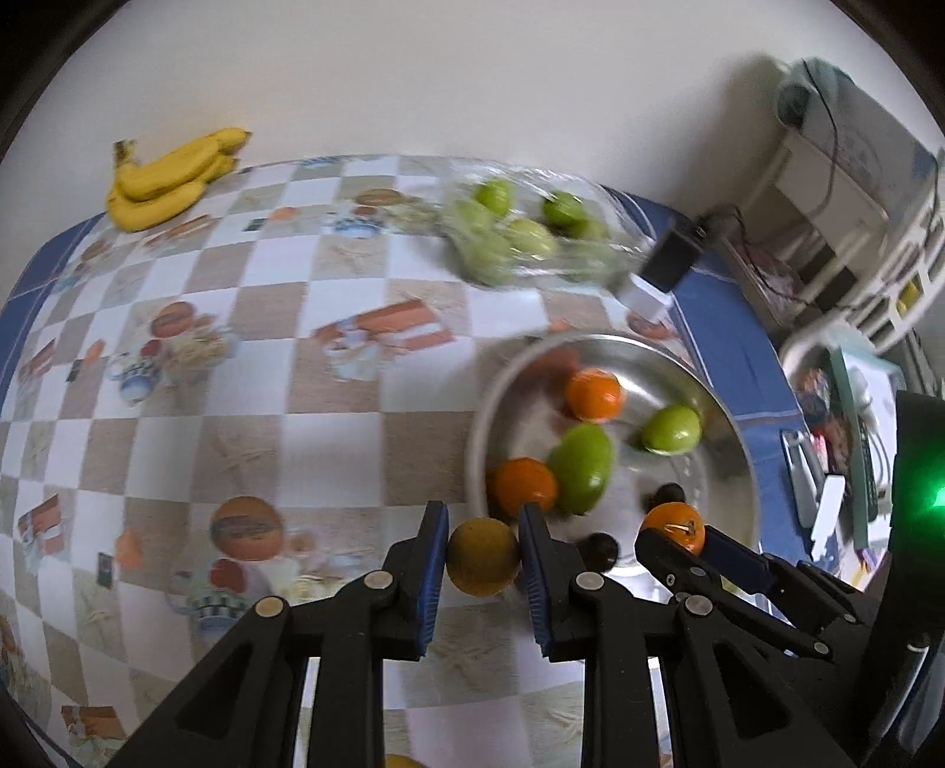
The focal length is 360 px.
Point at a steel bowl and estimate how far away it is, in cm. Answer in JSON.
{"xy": [523, 417], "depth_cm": 24.0}
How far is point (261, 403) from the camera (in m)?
0.212
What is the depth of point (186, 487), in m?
0.176
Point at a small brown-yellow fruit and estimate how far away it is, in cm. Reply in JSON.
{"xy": [484, 545], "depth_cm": 10.5}
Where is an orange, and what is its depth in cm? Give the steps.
Position in the image: (595, 396)
Endpoints: (581, 370), (607, 420)
Apparent size = √((607 − 581)² + (420 − 370)²) = 56 px
True size ≈ 3.8 cm
Distance = focal length × true size / apparent size = 360 × 3.8 / 56 = 24.4 cm
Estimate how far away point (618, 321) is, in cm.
31.1
